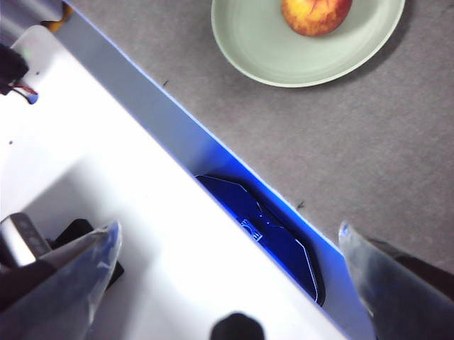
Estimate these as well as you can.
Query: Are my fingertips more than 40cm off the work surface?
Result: No
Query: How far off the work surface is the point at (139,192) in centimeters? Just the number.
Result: 0.0
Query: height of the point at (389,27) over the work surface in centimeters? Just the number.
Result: 1.9
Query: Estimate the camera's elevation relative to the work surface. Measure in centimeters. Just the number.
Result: 32.9
